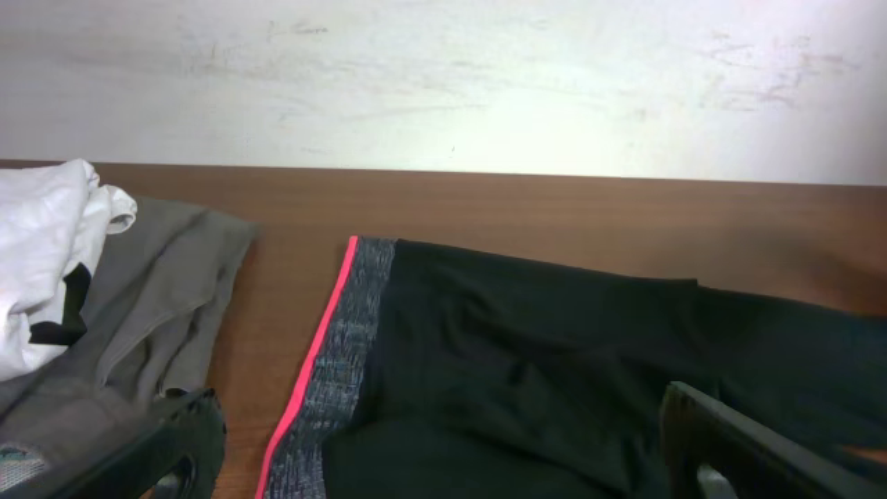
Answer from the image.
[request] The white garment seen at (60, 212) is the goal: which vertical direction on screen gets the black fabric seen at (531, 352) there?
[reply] up
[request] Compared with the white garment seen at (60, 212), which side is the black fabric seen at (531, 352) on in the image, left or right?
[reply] right
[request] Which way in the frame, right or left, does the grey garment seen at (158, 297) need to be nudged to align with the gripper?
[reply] right
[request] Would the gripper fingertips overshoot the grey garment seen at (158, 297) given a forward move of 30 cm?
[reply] yes
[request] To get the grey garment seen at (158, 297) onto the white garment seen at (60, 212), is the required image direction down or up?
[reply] up
